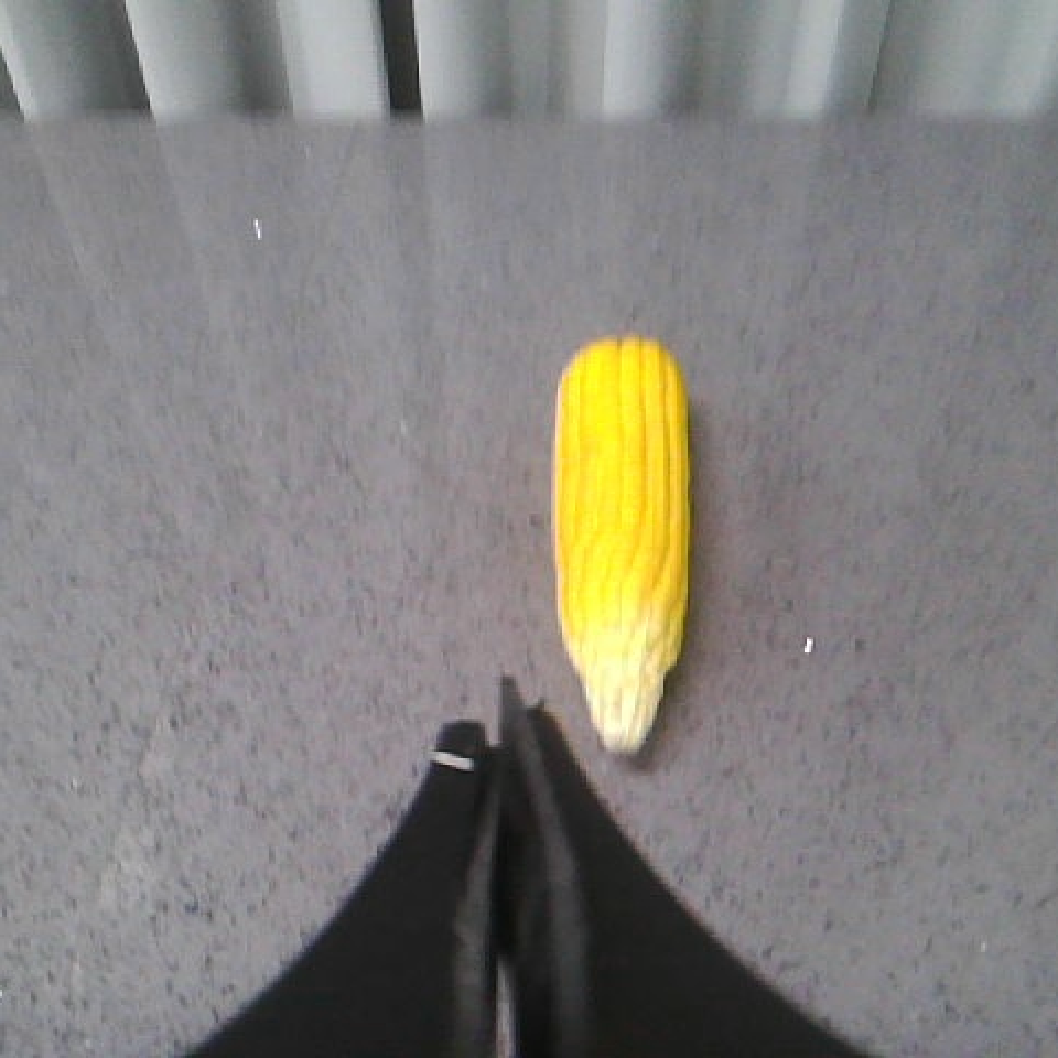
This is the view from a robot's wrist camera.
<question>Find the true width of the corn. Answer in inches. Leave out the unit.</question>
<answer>1.7</answer>
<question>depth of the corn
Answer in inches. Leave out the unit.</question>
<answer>15.9</answer>
